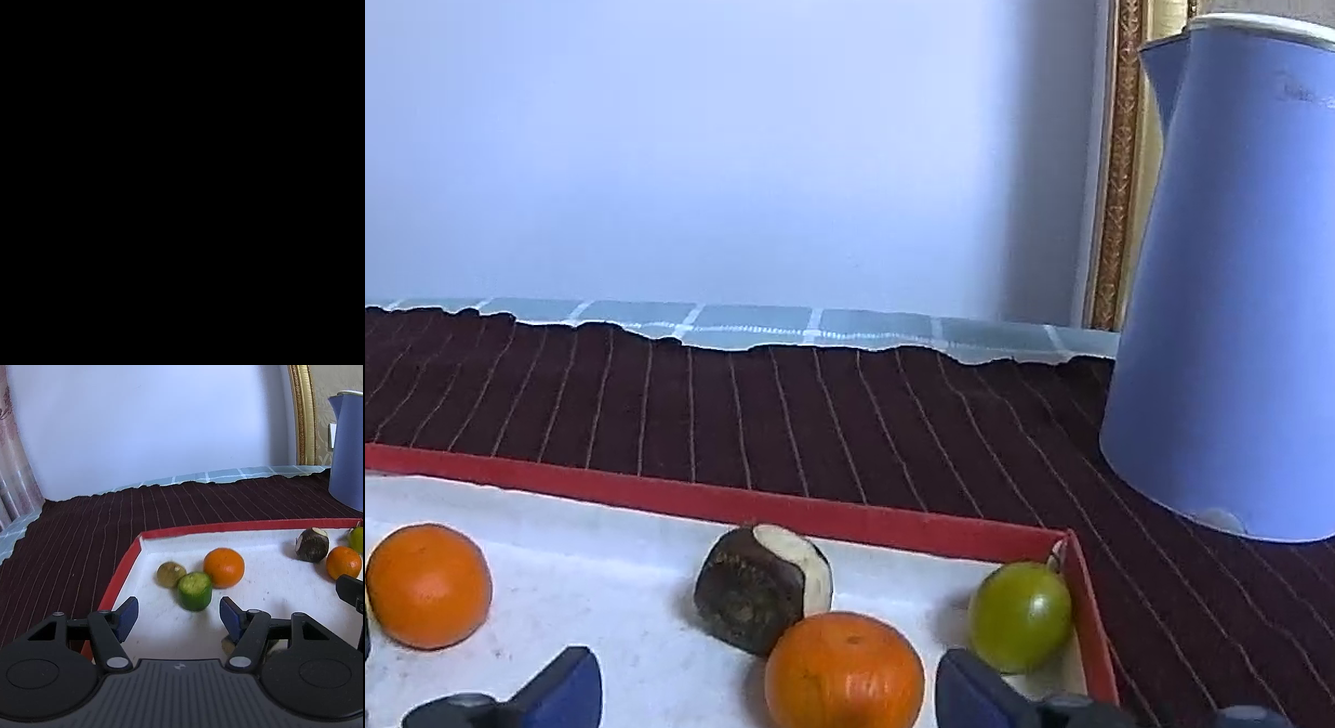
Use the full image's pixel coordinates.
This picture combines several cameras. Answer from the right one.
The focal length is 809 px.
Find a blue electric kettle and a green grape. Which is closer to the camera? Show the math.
Blue electric kettle: pixel (1300, 275), depth ≈ 28.4 cm
Green grape: pixel (1017, 615), depth ≈ 23.2 cm
Depths: 23.2 < 28.4
Answer: green grape
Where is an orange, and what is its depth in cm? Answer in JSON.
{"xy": [428, 584], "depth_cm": 23.7}
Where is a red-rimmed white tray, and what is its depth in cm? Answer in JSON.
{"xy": [616, 489], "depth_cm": 28.6}
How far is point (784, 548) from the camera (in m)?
0.24
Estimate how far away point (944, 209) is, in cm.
76.4
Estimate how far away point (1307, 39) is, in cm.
24.5
